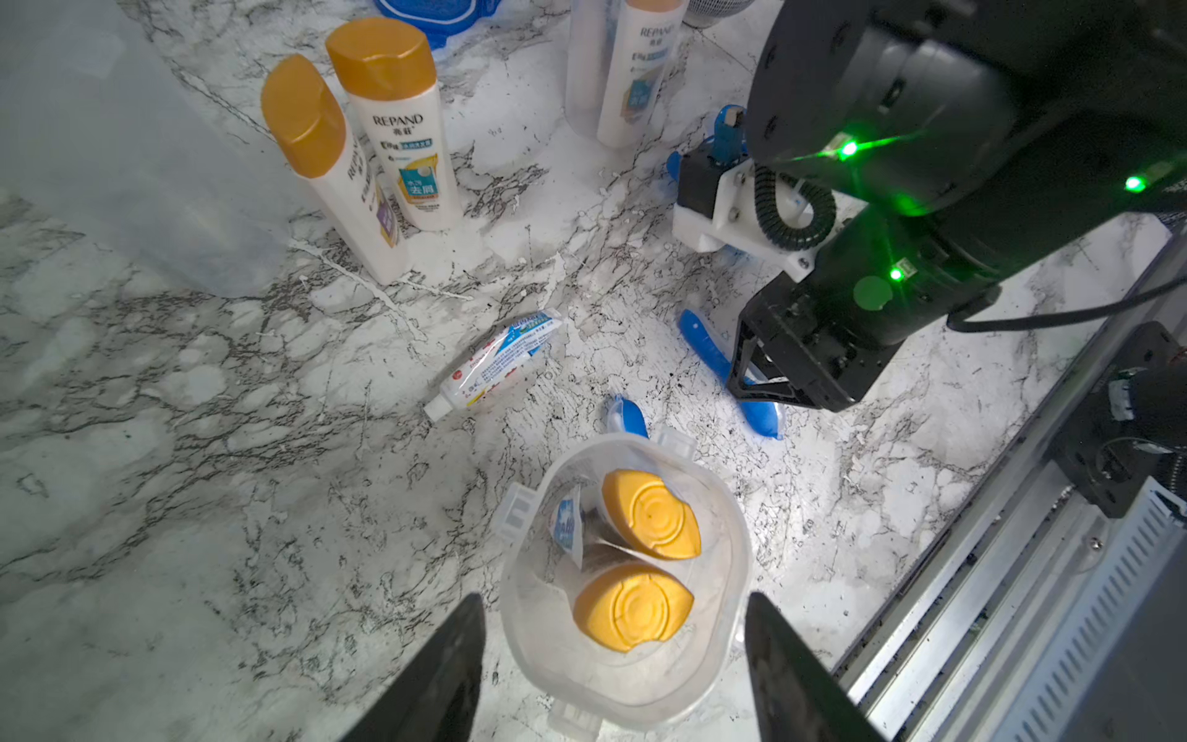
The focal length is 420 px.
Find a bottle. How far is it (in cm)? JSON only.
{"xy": [381, 57], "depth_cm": 17.6}
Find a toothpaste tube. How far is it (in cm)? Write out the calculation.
Position in the image: (513, 346)
Edge pixels: (430, 418), (553, 310)
Size in the image = sqrt((553 - 430)^2 + (418 - 310)^2) = 164 px
Actual size: about 9.6 cm
Depth = focal length * actual size / size in the image = 420 * 9.6 / 164 = 24.6 cm
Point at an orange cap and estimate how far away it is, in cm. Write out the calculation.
Position in the image: (302, 112)
Edge pixels: (273, 134), (335, 98)
Size in the image = sqrt((335 - 273)^2 + (134 - 98)^2) = 72 px
Actual size: about 2.8 cm
Depth = focal length * actual size / size in the image = 420 * 2.8 / 72 = 16.3 cm
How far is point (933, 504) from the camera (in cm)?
30.9
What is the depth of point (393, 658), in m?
0.22
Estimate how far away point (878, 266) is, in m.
0.16
